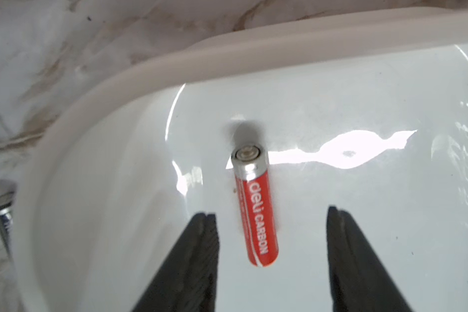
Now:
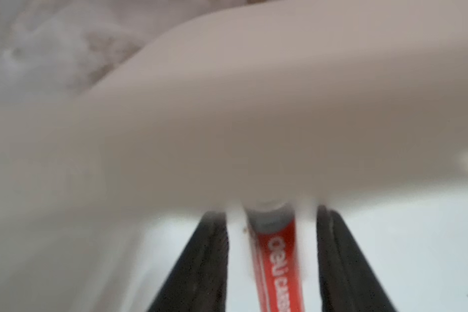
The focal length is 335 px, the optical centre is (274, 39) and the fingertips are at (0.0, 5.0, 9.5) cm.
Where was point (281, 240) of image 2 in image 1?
[258, 185]
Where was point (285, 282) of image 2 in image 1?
[262, 218]
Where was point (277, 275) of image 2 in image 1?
[256, 212]
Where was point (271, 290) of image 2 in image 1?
[253, 226]
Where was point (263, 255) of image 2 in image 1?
[246, 198]
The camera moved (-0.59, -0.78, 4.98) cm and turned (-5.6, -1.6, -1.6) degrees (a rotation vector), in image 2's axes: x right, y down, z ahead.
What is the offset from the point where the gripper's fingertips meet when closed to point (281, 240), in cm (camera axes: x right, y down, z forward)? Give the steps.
Match in image 1: (258, 185)
Lens distortion: small
Without the rotation = (258, 185) rotated by (5.6, 1.6, 1.6) degrees = (264, 147)
Disparity in y = 147 - 240 = -93 px
Pixels from centre = 147 - 39 = 108 px
Depth = (focal length · move down - pixels from centre · move ahead) / disparity = (335 · (-0.78) - 108 · 4.98) / (-93) = (-261.3 - 537.84) / (-93) = -799.14 / (-93) = 8.6 cm
Right of the camera ≈ 0.2 cm
Down from the camera ≈ 4.8 cm
From the fingertips = (right, down, depth) - fingertips = (0.2, 4.8, 8.6) - (0.0, 5.0, 9.5) = (0.2, -0.2, -0.9) cm
Between the fingers? yes
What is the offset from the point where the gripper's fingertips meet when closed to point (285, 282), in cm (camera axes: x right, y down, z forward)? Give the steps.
Match in image 1: (262, 218)
Lens distortion: small
Without the rotation = (262, 218) rotated by (5.6, 1.6, 1.6) degrees = (267, 178)
Disparity in y = 178 - 282 = -104 px
Pixels from centre = 178 - 39 = 139 px
Depth = (focal length · move down - pixels from centre · move ahead) / disparity = (335 · (-0.78) - 139 · 4.98) / (-104) = (-261.3 - 692.22) / (-104) = -953.52 / (-104) = 9.2 cm
Right of the camera ≈ 0.3 cm
Down from the camera ≈ 6.2 cm
From the fingertips = (right, down, depth) - fingertips = (0.3, 6.2, 9.2) - (0.0, 5.0, 9.5) = (0.3, 1.2, -0.3) cm
Between the fingers? yes
